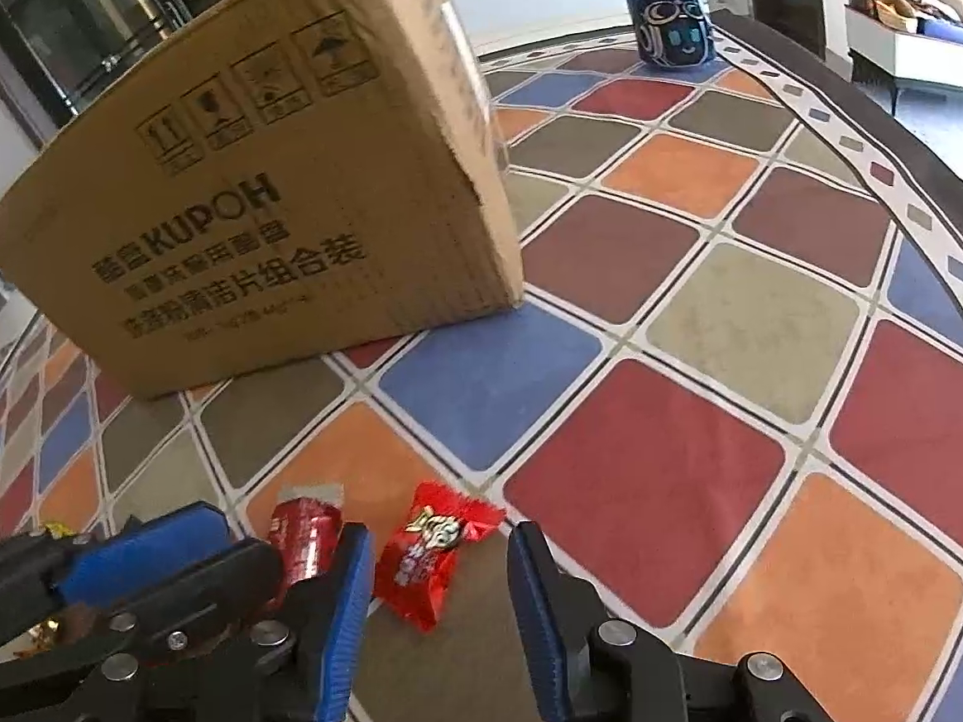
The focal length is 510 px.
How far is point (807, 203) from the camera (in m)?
0.18
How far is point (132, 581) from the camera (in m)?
0.13
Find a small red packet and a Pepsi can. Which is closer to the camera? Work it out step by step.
Small red packet: pixel (419, 559), depth ≈ 13.8 cm
Pepsi can: pixel (680, 25), depth ≈ 26.0 cm
Comparison: 13.8 < 26.0
Closer: small red packet
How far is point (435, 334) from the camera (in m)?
0.21
